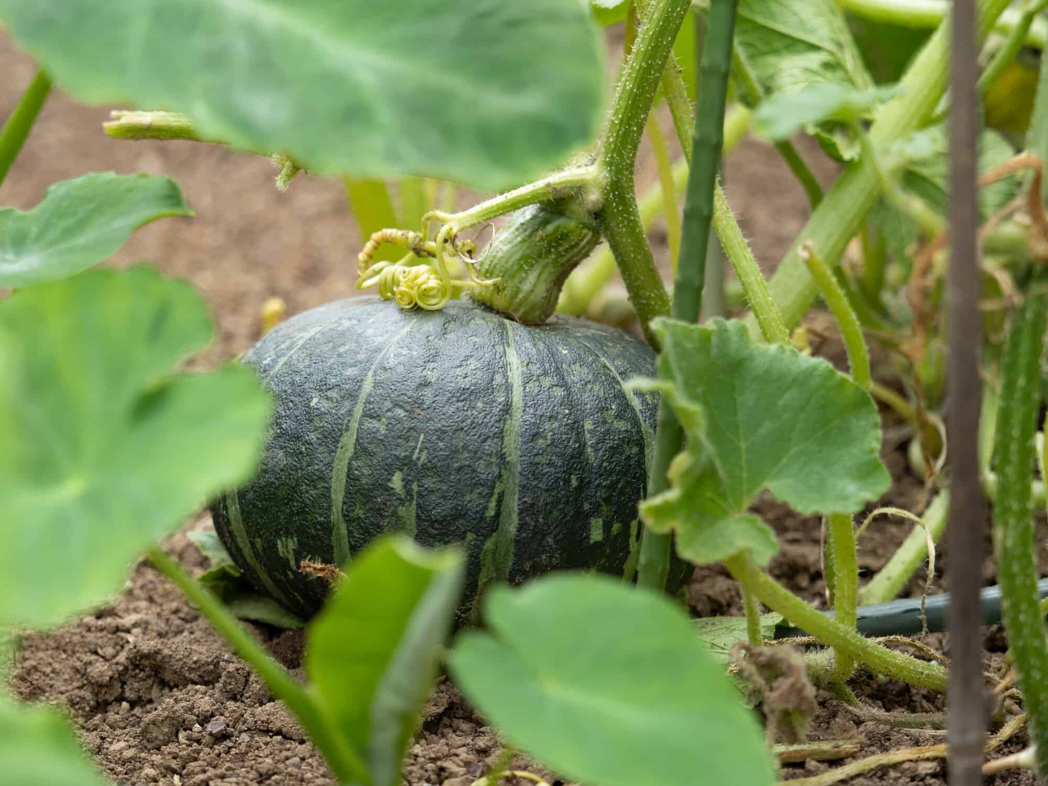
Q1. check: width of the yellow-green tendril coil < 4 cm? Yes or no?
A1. yes

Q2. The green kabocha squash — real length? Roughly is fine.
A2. Maybe 18 cm.

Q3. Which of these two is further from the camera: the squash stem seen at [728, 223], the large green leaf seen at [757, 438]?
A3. The squash stem.

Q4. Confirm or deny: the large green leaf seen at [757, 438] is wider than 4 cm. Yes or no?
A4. yes

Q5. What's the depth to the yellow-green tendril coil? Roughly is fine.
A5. I'd estimate 69 cm.

